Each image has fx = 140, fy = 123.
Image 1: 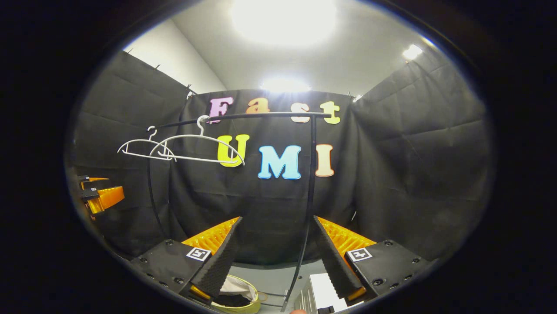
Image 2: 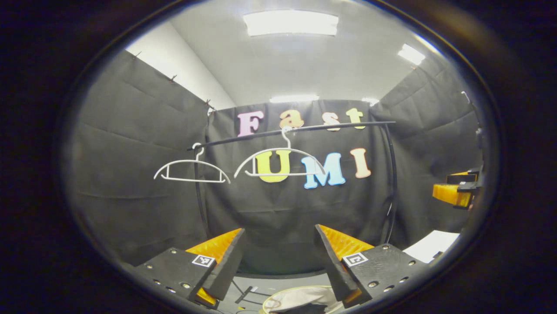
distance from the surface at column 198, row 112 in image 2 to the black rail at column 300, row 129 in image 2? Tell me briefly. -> Just about 142.7cm.
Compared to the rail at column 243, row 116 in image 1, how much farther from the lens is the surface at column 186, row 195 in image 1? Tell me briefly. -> 52.4cm, approximately.
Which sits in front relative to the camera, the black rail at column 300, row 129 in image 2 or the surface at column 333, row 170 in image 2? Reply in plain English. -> The black rail at column 300, row 129 in image 2, it seems.
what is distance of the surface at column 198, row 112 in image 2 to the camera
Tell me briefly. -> 139.9cm or so.
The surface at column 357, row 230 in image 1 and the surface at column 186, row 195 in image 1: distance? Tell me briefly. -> Best guess: 147.3cm.
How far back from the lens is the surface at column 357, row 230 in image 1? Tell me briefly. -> About 86.8cm from the camera.
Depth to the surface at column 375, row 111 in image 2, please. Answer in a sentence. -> The camera is 117.0cm from the surface at column 375, row 111 in image 2.
